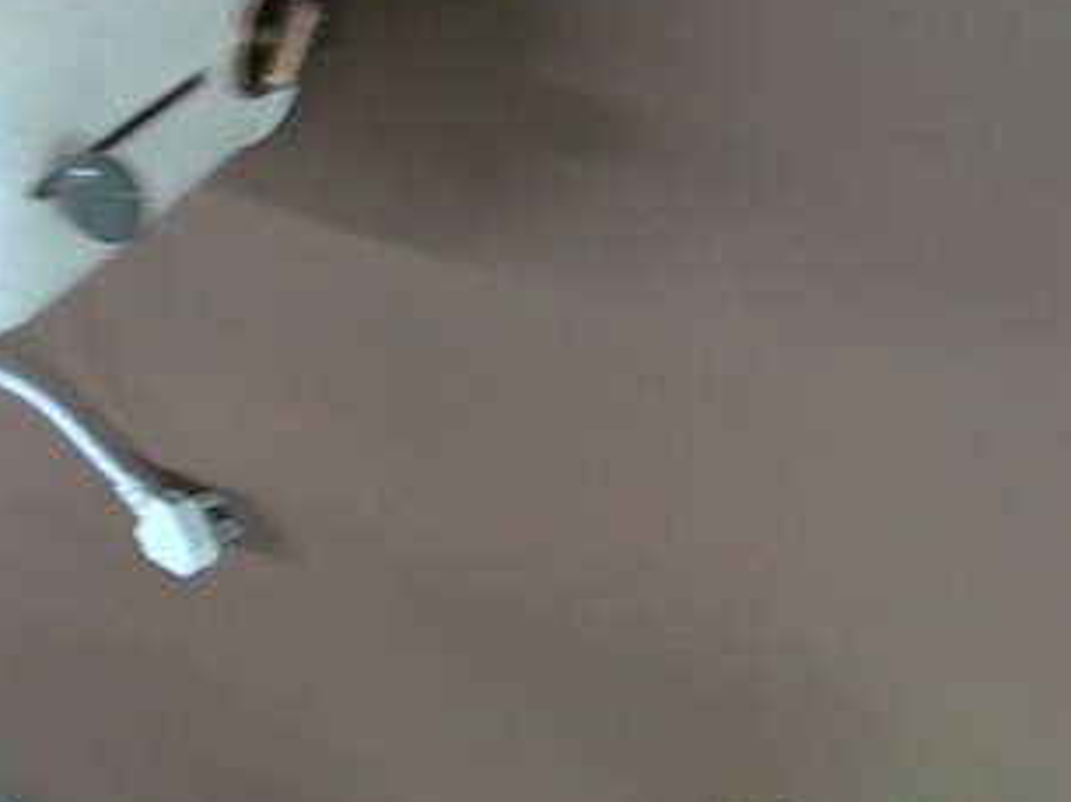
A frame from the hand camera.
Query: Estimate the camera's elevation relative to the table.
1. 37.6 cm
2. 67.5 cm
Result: 1.
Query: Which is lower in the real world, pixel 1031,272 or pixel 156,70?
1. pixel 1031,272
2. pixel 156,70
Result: 1.
